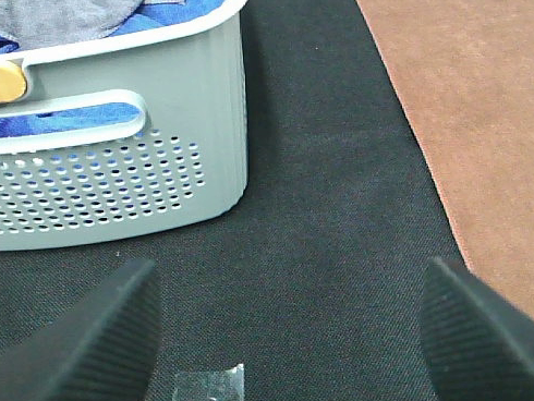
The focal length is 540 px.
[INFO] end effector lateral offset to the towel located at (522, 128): right 215 mm
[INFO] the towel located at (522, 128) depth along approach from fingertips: 363 mm
